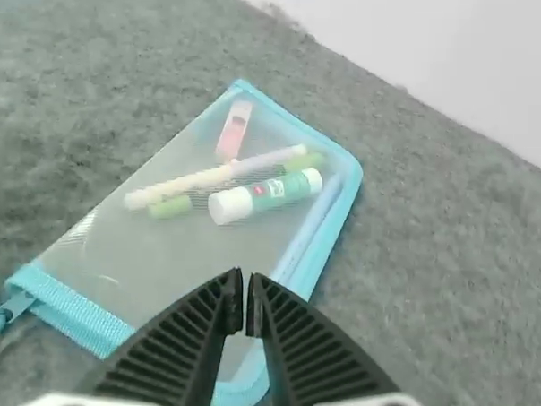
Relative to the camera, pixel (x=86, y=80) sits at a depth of 0.308 m.
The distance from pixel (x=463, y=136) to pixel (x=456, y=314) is 0.225 m.
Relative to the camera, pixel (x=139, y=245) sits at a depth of 0.236 m.
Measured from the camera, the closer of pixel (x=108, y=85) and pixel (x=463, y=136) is pixel (x=108, y=85).
